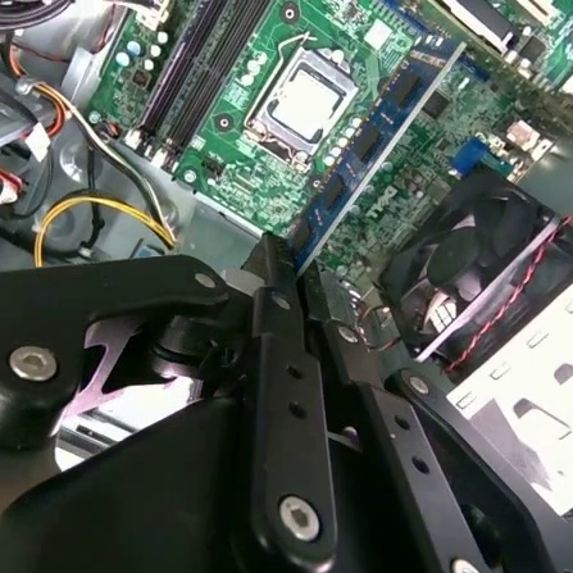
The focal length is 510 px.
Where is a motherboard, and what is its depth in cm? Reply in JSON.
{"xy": [253, 99], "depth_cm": 32.3}
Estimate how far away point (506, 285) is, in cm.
22.6
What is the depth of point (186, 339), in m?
0.108
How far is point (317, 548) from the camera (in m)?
0.061
